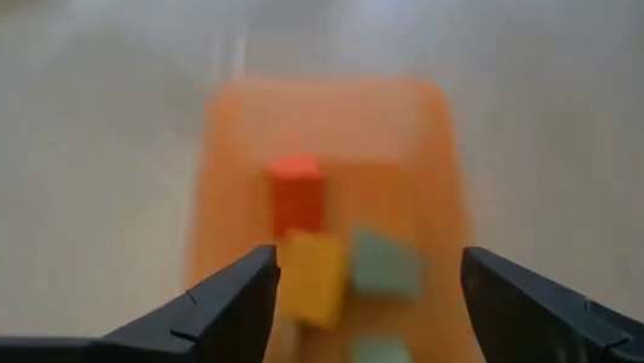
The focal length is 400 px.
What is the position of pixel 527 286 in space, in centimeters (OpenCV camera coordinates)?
(4.1, 2.1, 7.7)

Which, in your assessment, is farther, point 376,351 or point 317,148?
point 317,148

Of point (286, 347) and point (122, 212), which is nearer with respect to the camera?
point (286, 347)

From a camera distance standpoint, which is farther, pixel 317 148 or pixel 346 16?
pixel 346 16

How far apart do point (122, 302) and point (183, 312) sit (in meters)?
0.189

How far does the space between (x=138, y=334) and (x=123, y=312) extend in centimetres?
19.2

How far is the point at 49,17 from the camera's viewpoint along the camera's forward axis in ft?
1.088

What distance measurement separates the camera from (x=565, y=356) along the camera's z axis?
2.50 inches

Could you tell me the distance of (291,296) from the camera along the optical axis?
19.4cm

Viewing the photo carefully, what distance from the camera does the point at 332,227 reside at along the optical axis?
24.6cm

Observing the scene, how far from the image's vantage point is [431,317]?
21.9cm

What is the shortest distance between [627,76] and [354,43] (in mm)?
213

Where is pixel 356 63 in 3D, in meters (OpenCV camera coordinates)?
(0.026, -0.091, 0.309)

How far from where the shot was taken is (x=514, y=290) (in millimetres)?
78

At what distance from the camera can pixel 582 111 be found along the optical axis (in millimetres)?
289

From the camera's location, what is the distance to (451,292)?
0.225 meters

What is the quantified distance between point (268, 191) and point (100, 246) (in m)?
0.109

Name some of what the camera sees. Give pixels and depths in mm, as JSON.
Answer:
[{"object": "red block", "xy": [295, 194], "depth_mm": 248}, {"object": "yellow block", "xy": [311, 278], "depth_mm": 196}, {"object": "orange tray", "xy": [326, 91], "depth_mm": 219}]
